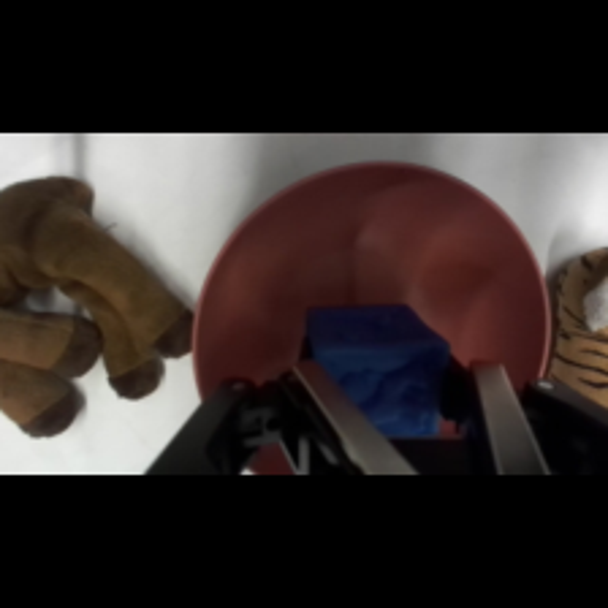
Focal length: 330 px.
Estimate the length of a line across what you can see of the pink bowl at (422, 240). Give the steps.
True size ≈ 15.8 cm
Edge pixels: (208, 281), (539, 272)
Apparent size = √((539 − 208)² + (281 − 272)²) = 331 px
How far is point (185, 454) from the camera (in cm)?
8.0
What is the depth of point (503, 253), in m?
0.165
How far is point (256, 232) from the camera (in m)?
0.150
